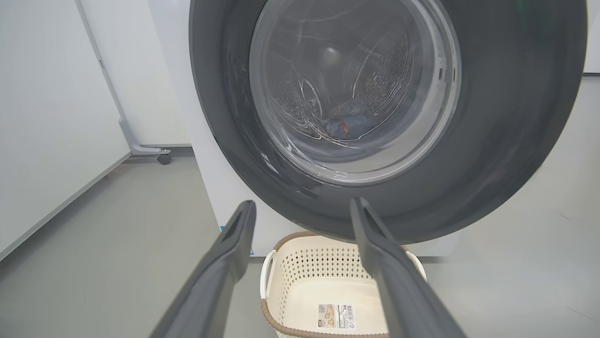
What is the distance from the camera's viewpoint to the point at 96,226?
2.579 feet

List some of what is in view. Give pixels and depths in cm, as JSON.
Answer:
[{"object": "door", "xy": [501, 136], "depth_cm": 26.1}]

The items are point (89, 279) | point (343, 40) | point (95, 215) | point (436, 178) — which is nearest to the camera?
point (436, 178)

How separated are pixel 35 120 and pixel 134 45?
41.5 centimetres

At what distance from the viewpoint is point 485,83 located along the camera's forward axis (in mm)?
256

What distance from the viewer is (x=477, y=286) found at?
562 mm

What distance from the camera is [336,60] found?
0.442 meters

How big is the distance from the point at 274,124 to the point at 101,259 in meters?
0.656

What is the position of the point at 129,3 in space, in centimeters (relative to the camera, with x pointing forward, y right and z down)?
(81.8, -58.7, -57.3)

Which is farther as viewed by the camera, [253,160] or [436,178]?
[253,160]

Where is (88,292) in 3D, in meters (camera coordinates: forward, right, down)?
(0.577, -0.535, 0.312)

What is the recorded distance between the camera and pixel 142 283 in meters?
0.604

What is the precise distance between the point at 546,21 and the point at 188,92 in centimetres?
46.9

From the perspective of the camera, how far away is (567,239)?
66.2cm

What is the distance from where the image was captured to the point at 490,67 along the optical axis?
249mm

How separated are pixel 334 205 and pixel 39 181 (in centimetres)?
90.1

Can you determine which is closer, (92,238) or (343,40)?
(343,40)

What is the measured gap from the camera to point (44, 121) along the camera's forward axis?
2.363ft
